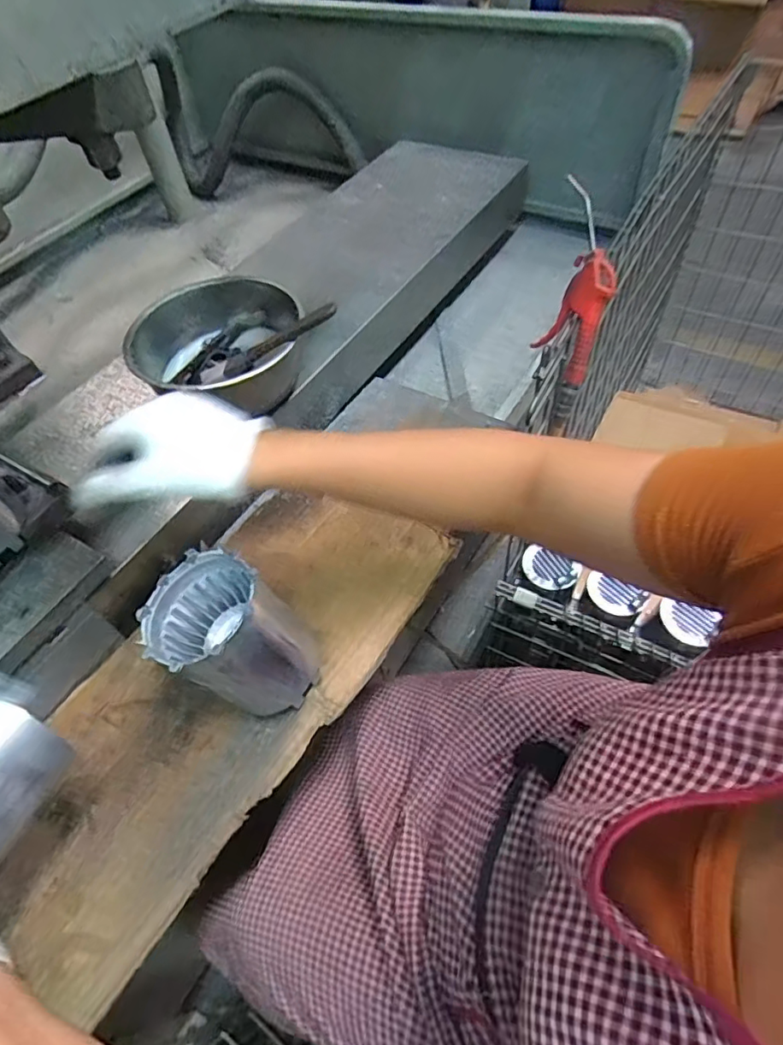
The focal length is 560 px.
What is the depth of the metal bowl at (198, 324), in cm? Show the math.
Opposite edges: (122, 348), (301, 348)
Physical size ≈ 20.2 cm
Size in the image = 301 - 122 = 179 px
Distance = focal length * physical size / size in the image = 560 * 20.2 / 179 = 63.2 cm
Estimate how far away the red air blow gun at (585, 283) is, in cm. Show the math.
Opposite edges: (568, 175), (576, 389)
Physical size ≈ 23.6 cm
Size in the image = sqrt((576 - 568)^2 + (389 - 175)^2) = 214 px
Distance = focal length * physical size / size in the image = 560 * 23.6 / 214 = 61.8 cm
